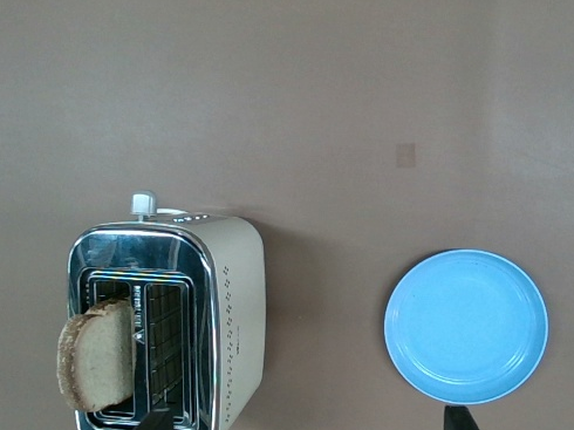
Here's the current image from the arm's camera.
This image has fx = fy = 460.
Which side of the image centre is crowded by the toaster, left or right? Left.
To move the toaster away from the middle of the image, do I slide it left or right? Left.
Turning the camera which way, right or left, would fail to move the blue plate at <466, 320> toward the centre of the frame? Left.
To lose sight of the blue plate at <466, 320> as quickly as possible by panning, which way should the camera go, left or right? Left.
